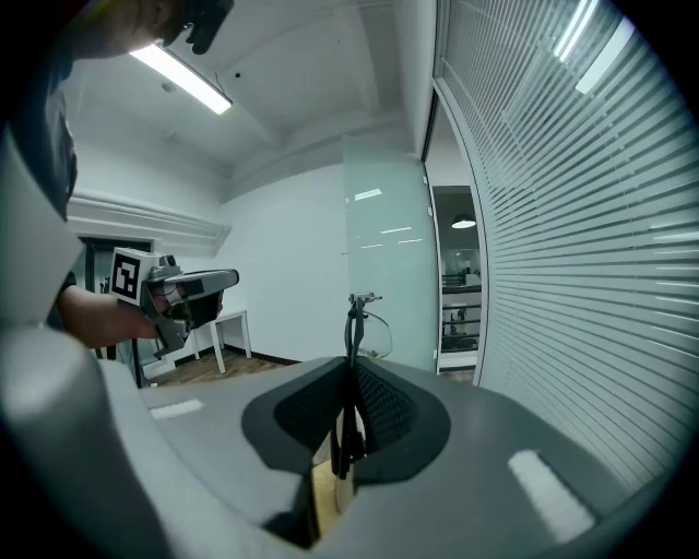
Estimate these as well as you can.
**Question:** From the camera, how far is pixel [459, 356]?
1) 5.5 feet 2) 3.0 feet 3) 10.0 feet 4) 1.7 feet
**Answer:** 1) 5.5 feet

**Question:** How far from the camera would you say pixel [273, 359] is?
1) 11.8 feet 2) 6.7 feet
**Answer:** 2) 6.7 feet

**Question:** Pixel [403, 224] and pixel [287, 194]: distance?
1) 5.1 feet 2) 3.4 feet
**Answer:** 1) 5.1 feet

